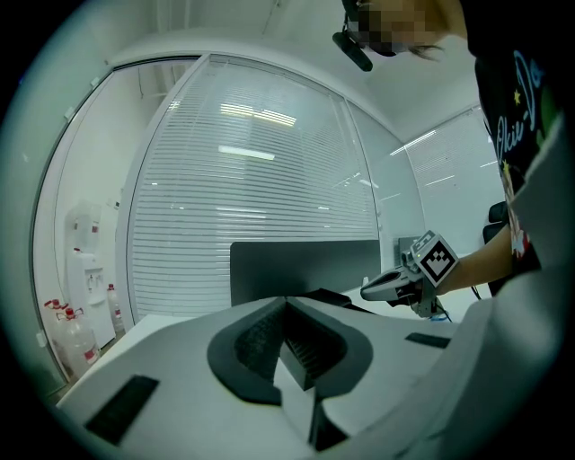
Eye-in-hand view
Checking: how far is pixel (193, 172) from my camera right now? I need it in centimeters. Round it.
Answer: 42
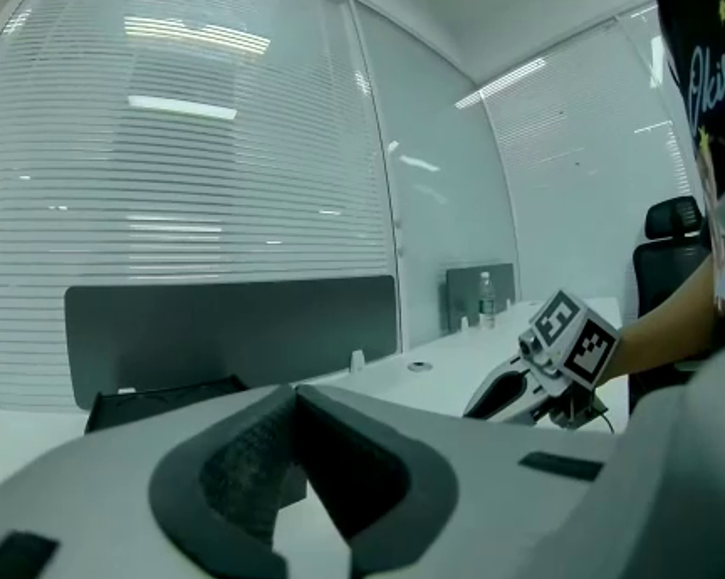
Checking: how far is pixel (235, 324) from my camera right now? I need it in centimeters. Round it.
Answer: 47
